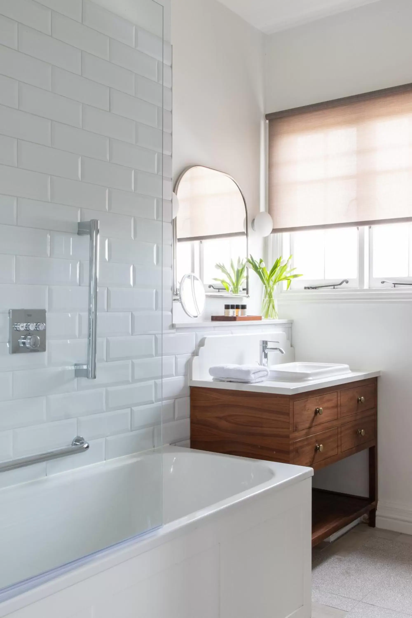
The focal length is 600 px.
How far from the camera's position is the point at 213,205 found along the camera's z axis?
330 cm

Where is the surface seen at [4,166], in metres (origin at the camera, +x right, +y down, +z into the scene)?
(-0.50, -0.35, 1.49)

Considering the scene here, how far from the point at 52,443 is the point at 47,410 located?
0.09 m

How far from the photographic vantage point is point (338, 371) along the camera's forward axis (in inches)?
122

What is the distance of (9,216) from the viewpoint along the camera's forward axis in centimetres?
153

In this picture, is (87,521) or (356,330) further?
(356,330)

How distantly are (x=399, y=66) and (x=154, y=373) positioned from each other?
2.49 meters

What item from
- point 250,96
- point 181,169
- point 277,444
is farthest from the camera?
point 250,96

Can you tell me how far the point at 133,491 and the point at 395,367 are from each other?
6.45ft

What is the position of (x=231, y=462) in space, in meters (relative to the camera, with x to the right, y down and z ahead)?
(0.10, 0.63, 2.46)

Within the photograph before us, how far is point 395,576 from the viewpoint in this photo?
2682 millimetres

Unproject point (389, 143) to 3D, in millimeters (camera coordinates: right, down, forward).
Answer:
(1027, -927, 3371)

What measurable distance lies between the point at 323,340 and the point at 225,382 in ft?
3.22

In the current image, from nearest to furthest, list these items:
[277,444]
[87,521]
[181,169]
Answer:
[87,521]
[277,444]
[181,169]

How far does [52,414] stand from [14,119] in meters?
0.77

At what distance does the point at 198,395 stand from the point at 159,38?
163 centimetres

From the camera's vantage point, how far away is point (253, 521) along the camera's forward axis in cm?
198

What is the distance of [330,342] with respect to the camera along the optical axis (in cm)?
354

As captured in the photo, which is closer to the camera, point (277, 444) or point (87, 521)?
point (87, 521)

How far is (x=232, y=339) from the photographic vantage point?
3178 mm

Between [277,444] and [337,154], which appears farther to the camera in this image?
[337,154]

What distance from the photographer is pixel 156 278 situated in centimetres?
190

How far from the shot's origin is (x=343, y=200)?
352 cm
